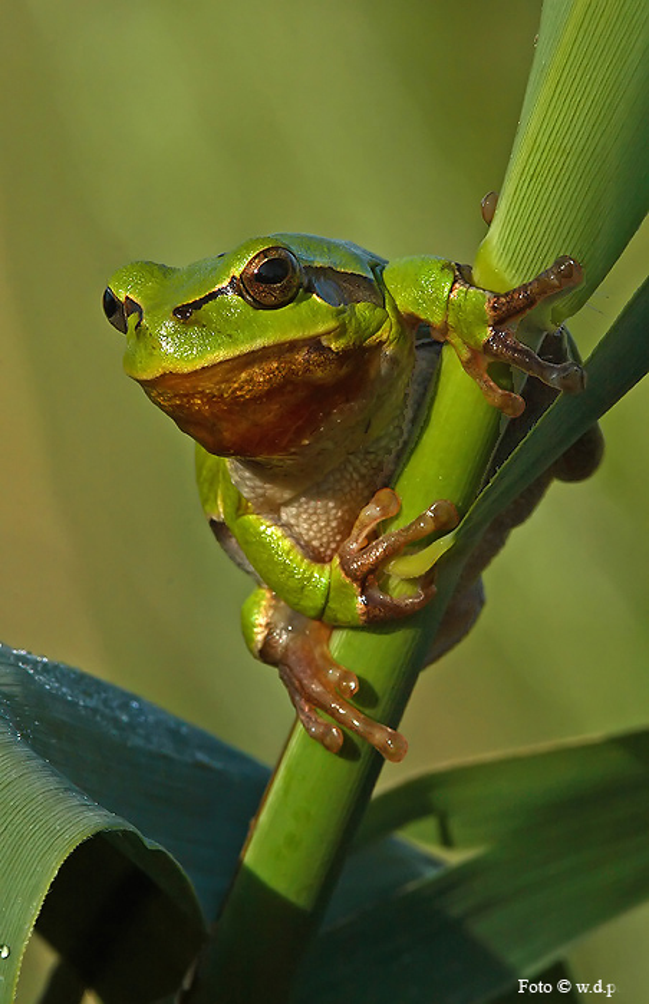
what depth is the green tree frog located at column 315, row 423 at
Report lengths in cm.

10

